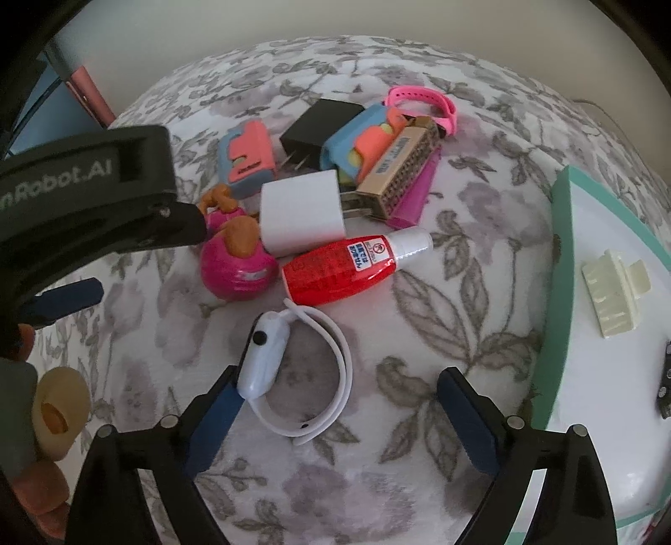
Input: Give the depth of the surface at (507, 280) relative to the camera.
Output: 12.6 cm from the camera.
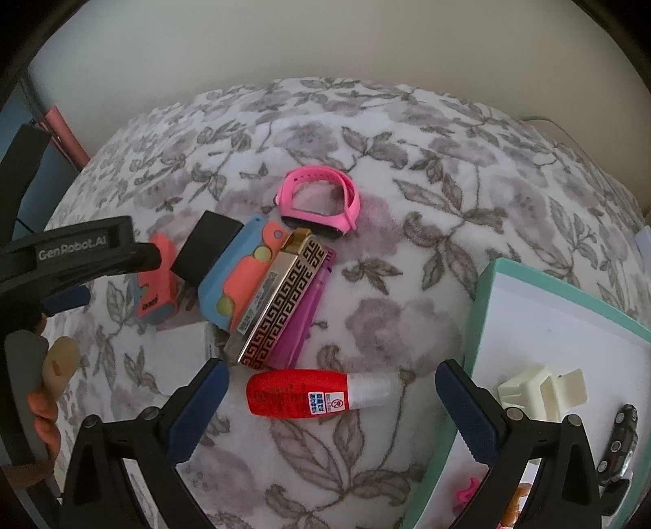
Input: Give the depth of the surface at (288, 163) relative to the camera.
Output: 20.3 cm from the camera.
